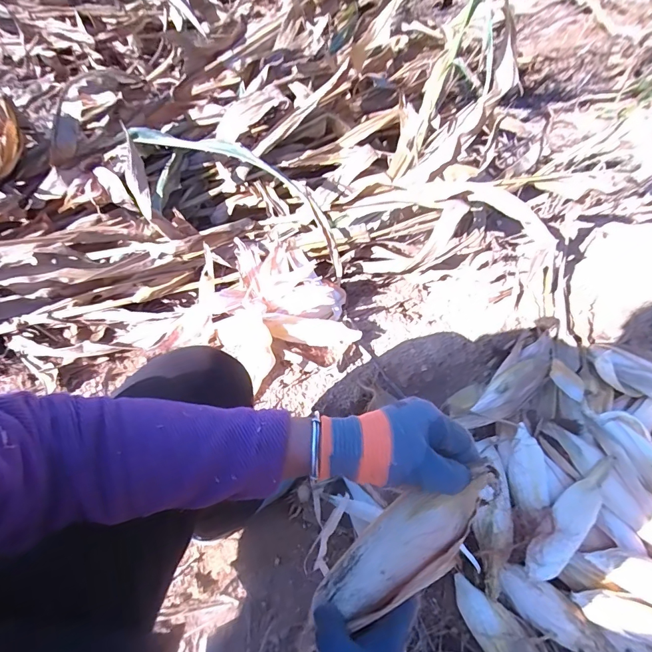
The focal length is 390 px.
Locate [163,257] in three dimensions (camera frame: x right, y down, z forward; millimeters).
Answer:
(-392, -166, 940)

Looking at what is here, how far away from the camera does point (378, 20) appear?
4.248ft

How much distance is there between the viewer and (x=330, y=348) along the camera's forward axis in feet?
2.72

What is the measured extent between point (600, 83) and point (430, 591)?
6.870ft

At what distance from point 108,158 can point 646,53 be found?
226.8cm

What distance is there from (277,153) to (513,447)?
105.5 centimetres

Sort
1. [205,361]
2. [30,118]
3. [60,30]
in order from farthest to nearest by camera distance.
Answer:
1. [60,30]
2. [30,118]
3. [205,361]

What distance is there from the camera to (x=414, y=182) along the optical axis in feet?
3.30

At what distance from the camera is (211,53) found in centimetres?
116.4

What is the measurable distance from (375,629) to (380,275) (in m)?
0.85

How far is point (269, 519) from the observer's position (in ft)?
2.39

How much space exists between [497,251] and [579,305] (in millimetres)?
228

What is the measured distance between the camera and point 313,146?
1.30m

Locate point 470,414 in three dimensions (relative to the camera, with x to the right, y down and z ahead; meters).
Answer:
(0.272, 0.166, 0.733)

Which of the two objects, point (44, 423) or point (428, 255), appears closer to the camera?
point (44, 423)

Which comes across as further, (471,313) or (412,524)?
(471,313)

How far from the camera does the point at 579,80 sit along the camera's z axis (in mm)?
1725

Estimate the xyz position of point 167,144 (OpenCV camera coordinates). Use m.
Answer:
(-0.444, -0.511, 1.096)

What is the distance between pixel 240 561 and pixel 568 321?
2.723 ft

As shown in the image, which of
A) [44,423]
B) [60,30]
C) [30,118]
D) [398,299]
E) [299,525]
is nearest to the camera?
[44,423]

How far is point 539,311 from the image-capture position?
86.3cm

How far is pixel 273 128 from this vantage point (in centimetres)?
120.4

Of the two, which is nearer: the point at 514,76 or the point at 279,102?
the point at 514,76
